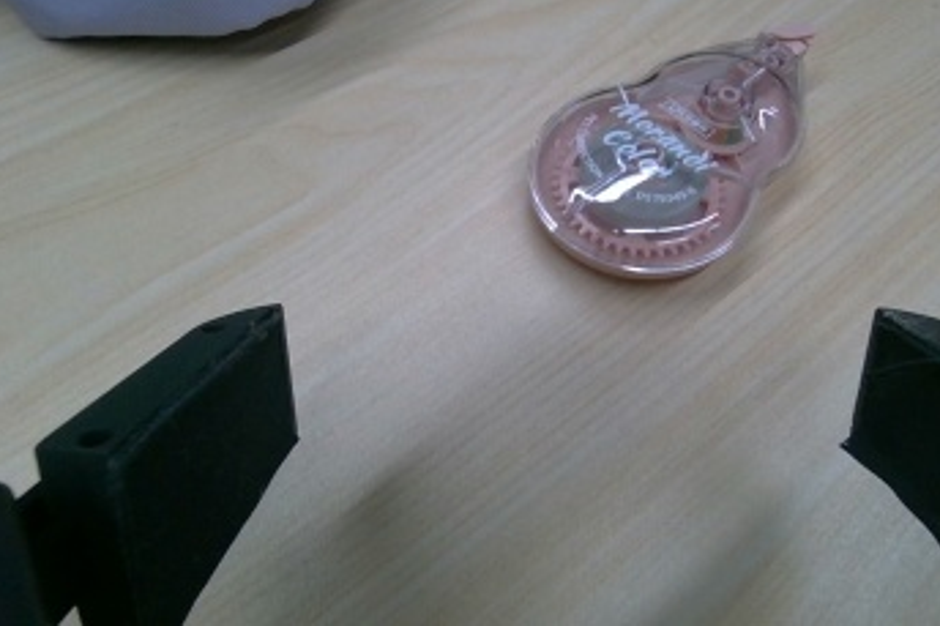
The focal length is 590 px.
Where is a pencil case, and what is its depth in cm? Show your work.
Location: (159, 1)
Edge pixels: (9, 4), (310, 4)
Span in the image = 310 - 9 = 301 px
Actual span ~ 8.3 cm
Distance = focal length * actual span / span in the image = 590 * 8.3 / 301 = 16.3 cm
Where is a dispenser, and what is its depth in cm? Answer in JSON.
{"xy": [665, 162], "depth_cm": 12.8}
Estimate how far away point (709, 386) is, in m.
0.120
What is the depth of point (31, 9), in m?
0.163
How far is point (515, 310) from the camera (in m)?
0.129
